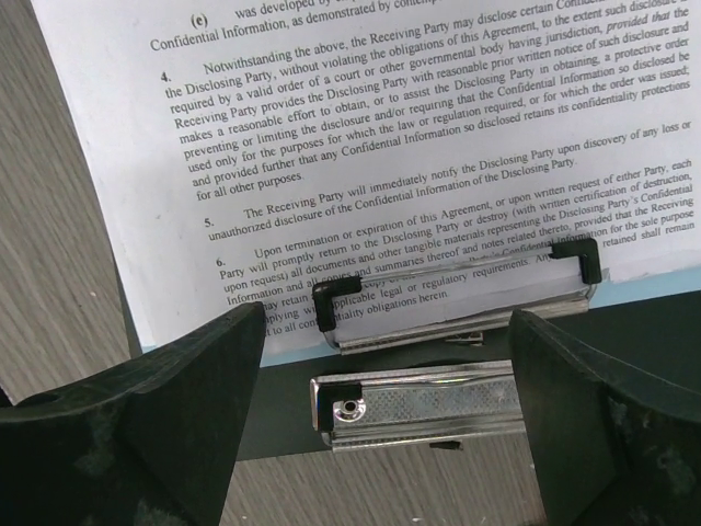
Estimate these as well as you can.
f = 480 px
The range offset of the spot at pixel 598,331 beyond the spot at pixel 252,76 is 3.0 cm.
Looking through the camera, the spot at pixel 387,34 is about 13.9 cm away.
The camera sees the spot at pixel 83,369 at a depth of 19.0 cm.
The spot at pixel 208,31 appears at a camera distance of 13.7 cm.
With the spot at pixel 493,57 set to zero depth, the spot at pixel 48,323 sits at 4.4 cm.
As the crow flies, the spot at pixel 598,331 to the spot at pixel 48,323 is 20.5 cm.
